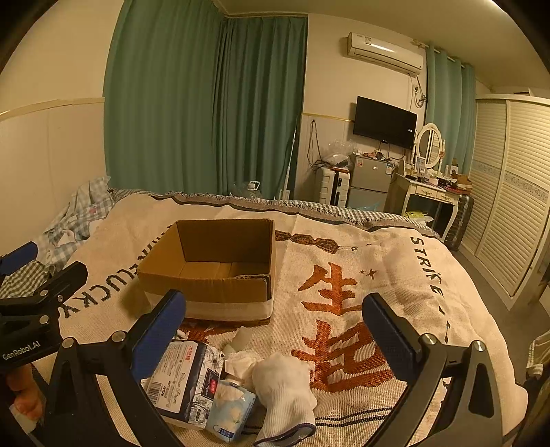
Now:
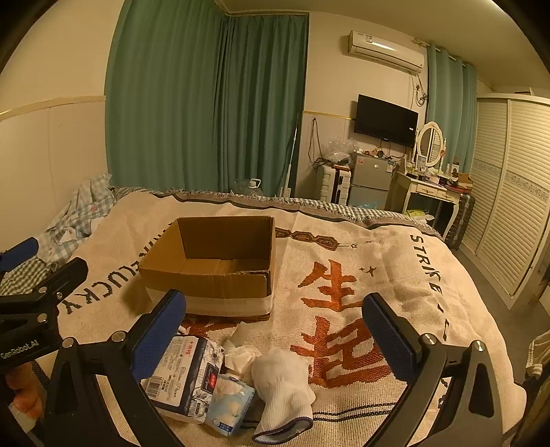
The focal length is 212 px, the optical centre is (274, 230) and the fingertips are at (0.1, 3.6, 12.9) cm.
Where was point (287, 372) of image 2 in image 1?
[289, 377]
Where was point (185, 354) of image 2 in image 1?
[184, 359]
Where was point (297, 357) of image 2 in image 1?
[298, 361]
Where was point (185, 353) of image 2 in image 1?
[185, 359]
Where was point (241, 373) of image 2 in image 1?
[242, 379]
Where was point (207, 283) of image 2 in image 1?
[207, 287]
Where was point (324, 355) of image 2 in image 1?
[325, 359]
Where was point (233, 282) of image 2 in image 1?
[233, 287]
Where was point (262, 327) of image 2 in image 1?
[262, 332]
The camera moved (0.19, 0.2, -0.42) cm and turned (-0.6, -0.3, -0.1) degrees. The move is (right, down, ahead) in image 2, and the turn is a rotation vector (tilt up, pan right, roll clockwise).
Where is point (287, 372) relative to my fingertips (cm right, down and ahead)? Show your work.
Match in image 1: (289, 377)
Lens distortion: too large to triangulate
Depth ≈ 20.1 cm
Right of the camera ≈ 1.5 cm
Down from the camera ≈ 16.0 cm
Offset = (right, down, depth) - fingertips = (1.5, 16.0, 20.1) - (0.1, 3.6, 12.9) = (1.4, 12.4, 7.2) cm
Between the fingers? no
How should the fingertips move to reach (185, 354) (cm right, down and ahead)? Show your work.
Match in image 1: (184, 359)
Lens distortion: too large to triangulate
Depth ≈ 20.9 cm
Right of the camera ≈ -10.9 cm
Down from the camera ≈ 15.0 cm
Offset = (right, down, depth) - fingertips = (-10.9, 15.0, 20.9) - (0.1, 3.6, 12.9) = (-11.0, 11.4, 8.0) cm
Between the fingers? no
